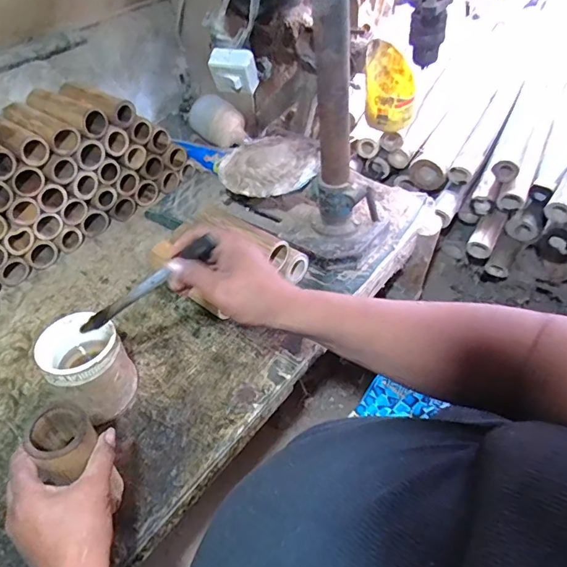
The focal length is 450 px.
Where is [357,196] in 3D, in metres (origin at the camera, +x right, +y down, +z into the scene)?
(0.119, -0.141, 0.735)

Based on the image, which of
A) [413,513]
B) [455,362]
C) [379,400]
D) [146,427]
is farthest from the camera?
[379,400]

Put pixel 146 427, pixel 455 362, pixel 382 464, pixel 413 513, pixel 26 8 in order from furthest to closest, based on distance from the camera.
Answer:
pixel 26 8, pixel 146 427, pixel 455 362, pixel 382 464, pixel 413 513

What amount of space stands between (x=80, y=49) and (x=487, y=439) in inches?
38.79

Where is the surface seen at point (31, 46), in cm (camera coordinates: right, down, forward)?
(-47.6, -44.8, 81.0)

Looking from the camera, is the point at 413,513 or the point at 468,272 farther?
the point at 468,272

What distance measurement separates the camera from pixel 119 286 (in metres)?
0.786

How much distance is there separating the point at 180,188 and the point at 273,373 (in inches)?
20.82

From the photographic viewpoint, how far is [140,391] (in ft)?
2.080

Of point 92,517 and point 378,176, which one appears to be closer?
point 92,517

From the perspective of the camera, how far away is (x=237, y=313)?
1.371 ft

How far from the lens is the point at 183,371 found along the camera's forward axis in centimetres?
65.6

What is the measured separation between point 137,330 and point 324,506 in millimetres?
459

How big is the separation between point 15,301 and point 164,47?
0.657 meters

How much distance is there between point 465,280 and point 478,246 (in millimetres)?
171

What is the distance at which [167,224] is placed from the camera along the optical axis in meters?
0.909

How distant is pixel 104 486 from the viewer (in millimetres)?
412

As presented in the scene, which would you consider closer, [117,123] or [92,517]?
[92,517]

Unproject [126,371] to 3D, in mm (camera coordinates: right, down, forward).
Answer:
(-208, 116, 595)

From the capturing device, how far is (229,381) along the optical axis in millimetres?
642

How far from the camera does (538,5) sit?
1.818 meters

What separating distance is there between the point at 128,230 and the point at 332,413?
674 millimetres

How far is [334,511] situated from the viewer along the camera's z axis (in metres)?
0.335
